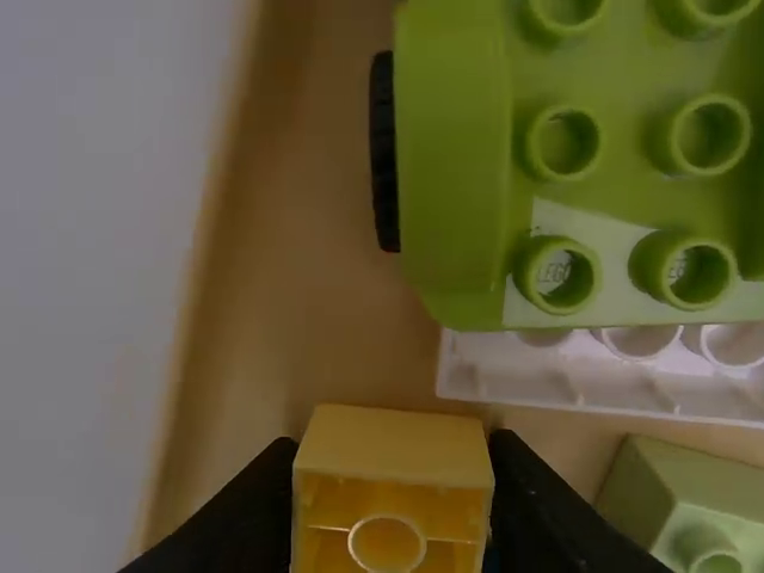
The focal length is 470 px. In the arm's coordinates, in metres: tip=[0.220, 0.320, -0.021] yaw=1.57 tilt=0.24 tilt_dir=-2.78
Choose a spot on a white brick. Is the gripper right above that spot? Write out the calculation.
White brick: pixel (621, 382)
Going straight down, the gripper lands at: (394, 460)
Offset right in the image: about 0.046 m
Offset up in the image: about 0.015 m
Image right, in the arm's axes = (cos(yaw), sin(yaw)) = (cos(1.57), sin(1.57)) = (0.001, 1.000)
Image up, in the arm's axes = (-sin(yaw), cos(yaw)) = (-1.000, 0.001)
Move = offset right * image right + offset up * image up = 0.046 * (0.001, 1.000) + 0.015 * (-1.000, 0.001) = (-0.015, 0.046) m
New position = tip + move = (0.220, 0.320) + (-0.015, 0.046) = (0.205, 0.366) m
Length of the move = sqrt((-0.015)^2 + 0.046^2) = 0.048 m
Lined up (within 0.02 m)? 0.048 >= 0.02, so no
